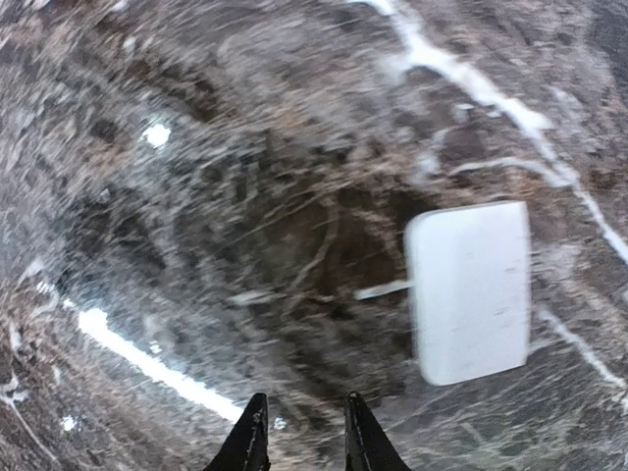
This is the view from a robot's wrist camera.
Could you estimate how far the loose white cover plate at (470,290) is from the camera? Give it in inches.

It's roughly 3.9 in from the lens.

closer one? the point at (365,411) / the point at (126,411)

The point at (365,411) sits closer.

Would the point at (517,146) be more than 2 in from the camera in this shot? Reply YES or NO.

YES.

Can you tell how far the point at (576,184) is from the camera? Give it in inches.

I'd estimate 3.6 in.

